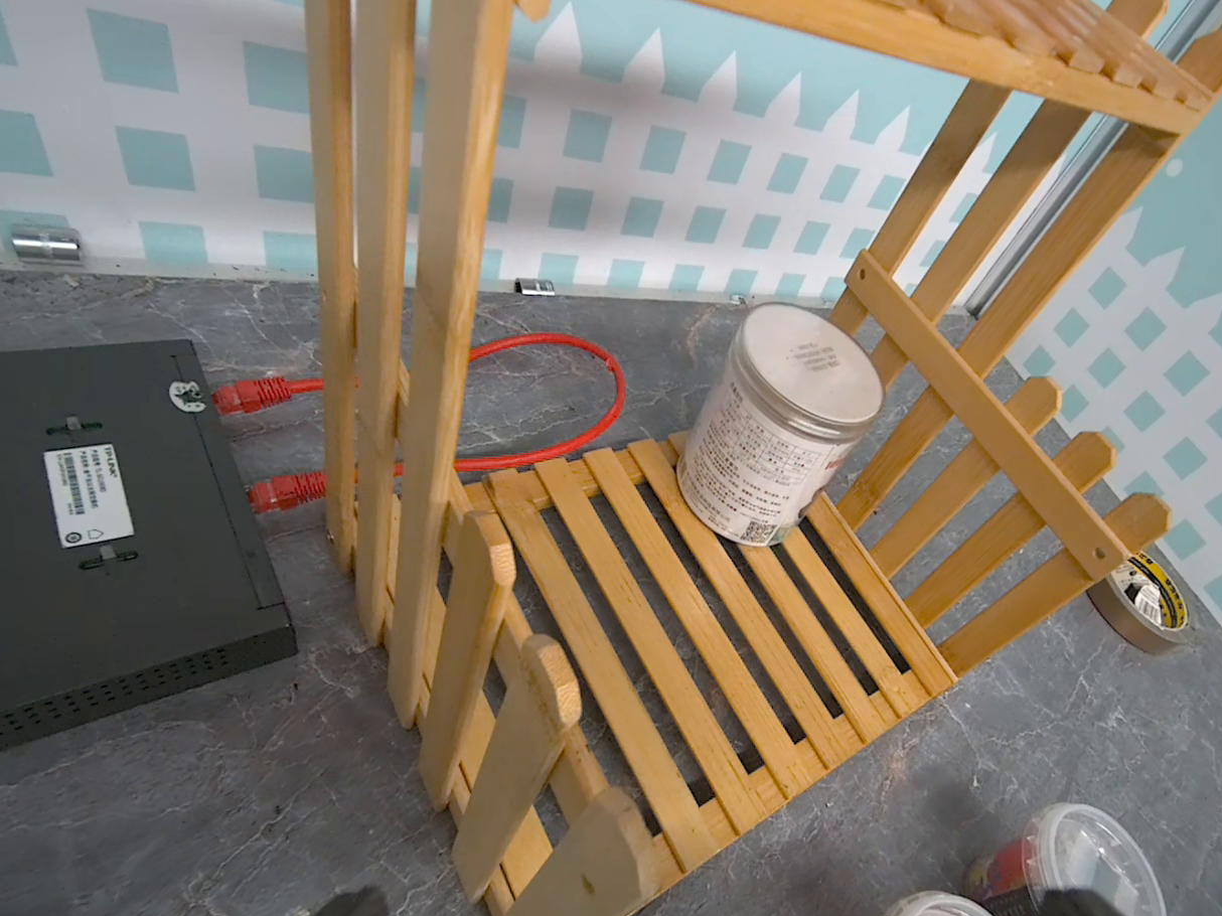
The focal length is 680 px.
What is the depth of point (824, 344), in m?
0.369
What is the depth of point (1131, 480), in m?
0.728
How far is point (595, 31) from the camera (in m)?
0.412
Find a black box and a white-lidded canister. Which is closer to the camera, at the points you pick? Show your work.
Black box: at (99, 582), depth ≈ 25.1 cm
White-lidded canister: at (796, 398), depth ≈ 33.0 cm
Comparison: 25.1 < 33.0
Closer to the camera: black box
